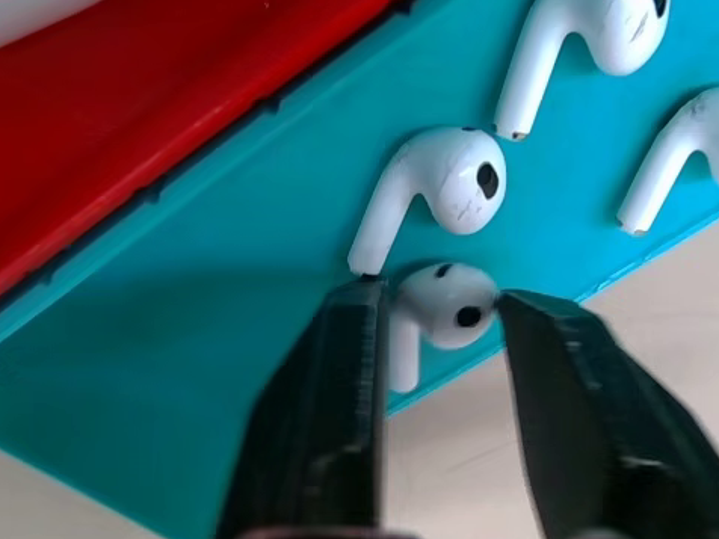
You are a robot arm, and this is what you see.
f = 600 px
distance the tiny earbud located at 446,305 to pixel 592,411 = 1.4 in
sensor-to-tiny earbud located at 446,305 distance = 3.7 in
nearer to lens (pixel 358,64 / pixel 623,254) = pixel 358,64
